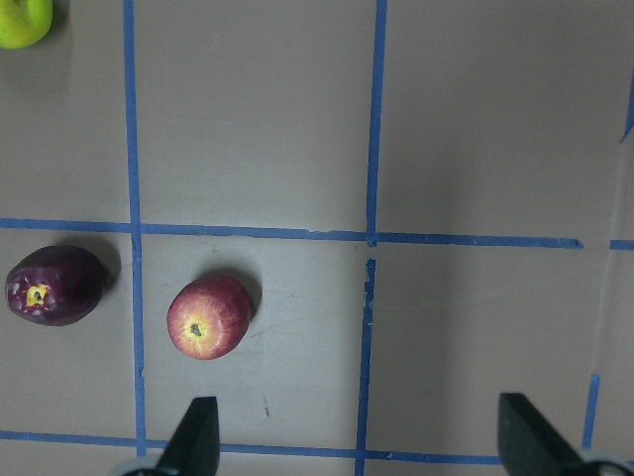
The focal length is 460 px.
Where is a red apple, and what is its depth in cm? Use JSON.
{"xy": [208, 317], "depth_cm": 41.5}
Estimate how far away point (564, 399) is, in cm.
48.1
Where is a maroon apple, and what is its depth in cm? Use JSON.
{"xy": [51, 285], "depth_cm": 40.7}
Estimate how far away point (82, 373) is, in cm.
49.8
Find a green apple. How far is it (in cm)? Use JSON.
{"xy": [23, 19], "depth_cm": 39.8}
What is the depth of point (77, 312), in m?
0.429
